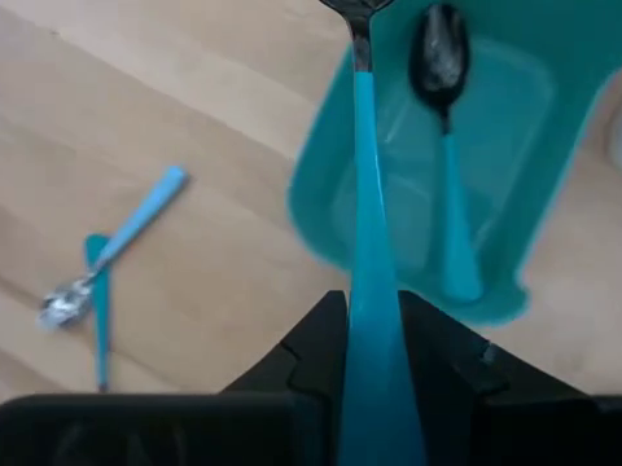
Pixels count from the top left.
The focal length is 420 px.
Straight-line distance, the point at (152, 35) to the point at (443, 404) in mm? Measured in 3D, the distance from the point at (152, 35) to the point at (443, 404) is 355 millimetres.
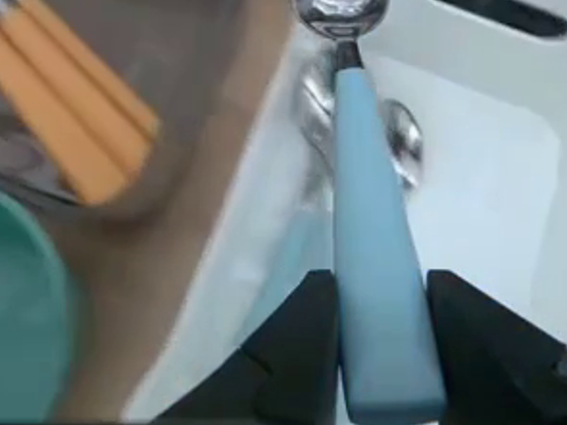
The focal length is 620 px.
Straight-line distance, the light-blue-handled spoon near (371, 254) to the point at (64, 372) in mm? Measured in 3D, the distance from the light-blue-handled spoon near (371, 254) to the point at (64, 372) is 154 millimetres.
